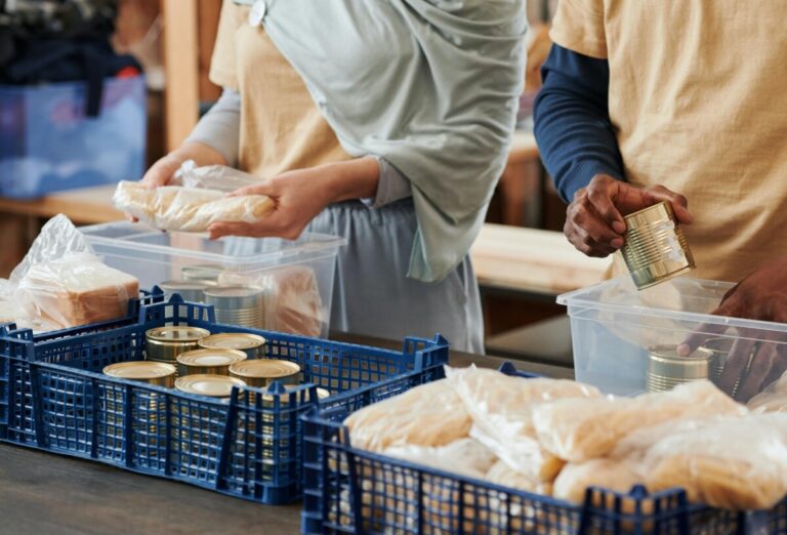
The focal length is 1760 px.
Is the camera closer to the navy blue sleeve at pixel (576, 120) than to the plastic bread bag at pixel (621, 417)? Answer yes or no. No.
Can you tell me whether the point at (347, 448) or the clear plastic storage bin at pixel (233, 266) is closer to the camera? The nearer one is the point at (347, 448).
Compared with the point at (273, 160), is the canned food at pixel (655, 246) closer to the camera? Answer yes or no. Yes.
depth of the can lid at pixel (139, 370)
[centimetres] The depth is 208.5 cm.
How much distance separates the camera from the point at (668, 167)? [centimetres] Looks like 244.9 cm.
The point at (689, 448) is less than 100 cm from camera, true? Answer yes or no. No.
